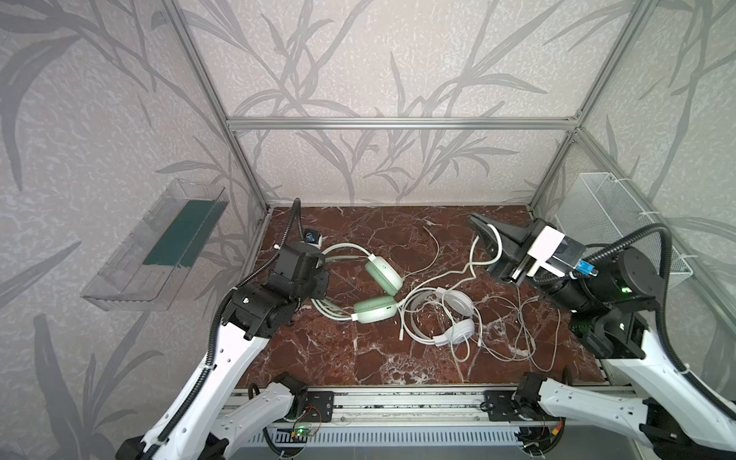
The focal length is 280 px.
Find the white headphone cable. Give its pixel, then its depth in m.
(503, 329), 0.893 m
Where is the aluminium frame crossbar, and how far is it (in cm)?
(550, 124), 96.5 cm
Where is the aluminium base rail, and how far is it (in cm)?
(462, 406), 76.7 cm
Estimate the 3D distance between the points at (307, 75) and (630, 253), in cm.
90.5
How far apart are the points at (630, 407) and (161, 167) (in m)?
1.139
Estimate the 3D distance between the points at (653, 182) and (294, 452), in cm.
113.7
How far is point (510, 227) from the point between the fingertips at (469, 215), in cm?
5.7
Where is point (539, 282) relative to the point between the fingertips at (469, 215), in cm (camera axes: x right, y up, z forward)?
9.5, -9.5, -1.2
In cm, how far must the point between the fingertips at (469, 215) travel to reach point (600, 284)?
17.9
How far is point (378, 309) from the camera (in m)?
0.633
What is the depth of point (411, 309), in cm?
87.8
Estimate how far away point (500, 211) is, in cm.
122.4
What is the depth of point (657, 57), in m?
0.712
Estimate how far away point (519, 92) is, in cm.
91.1
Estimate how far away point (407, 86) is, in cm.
89.4
